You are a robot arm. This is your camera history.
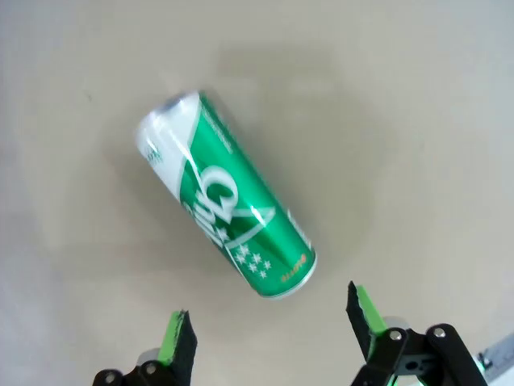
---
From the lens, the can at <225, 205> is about 6.2 inches away.
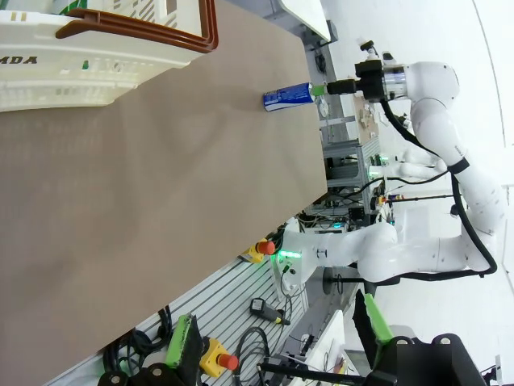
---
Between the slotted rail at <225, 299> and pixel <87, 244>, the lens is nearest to pixel <87, 244>.
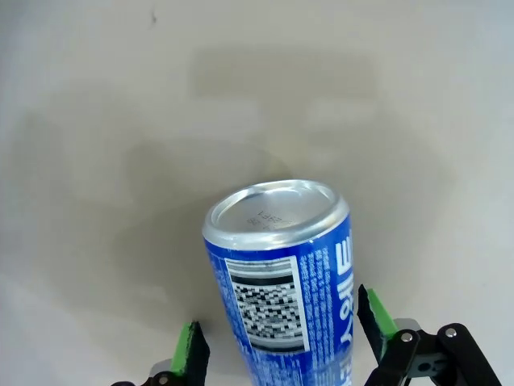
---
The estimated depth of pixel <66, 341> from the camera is 5.8 inches.
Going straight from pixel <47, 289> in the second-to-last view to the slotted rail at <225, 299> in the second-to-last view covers 23.2 inches.
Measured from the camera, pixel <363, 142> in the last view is 5.1 inches away.
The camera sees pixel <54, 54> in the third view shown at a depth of 3.8 inches.
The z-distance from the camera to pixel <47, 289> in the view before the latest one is 11.5 inches.
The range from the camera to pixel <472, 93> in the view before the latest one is 113.5 inches.
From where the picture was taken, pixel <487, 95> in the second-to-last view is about 108.8 inches away.
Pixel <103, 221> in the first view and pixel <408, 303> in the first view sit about 12.7 inches from each other.
